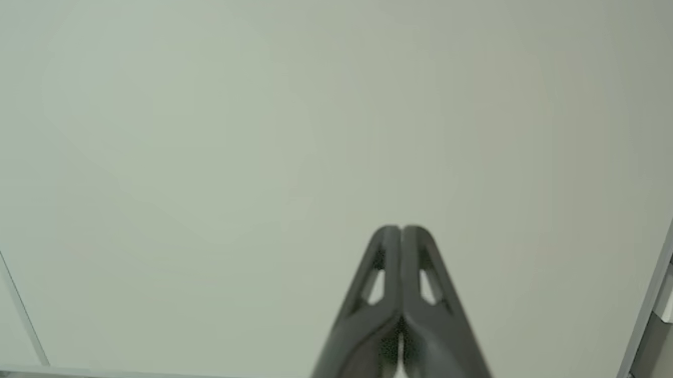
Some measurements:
Between pixel <470, 88> and pixel <547, 365>, the one that lies farther from the camera is pixel <547, 365>.
Between pixel <626, 48> and pixel <22, 265>, the one that lies farther from the camera is pixel <22, 265>.
Along the camera's viewing axis, pixel <659, 361> is 870 millimeters out.
From the lens, pixel <207, 142> is about 777 millimeters away.
The Euclidean distance from pixel <207, 142> to pixel <22, 265> measures 450 millimeters.
The estimated depth of pixel <29, 175> from the camera is 847 millimeters.
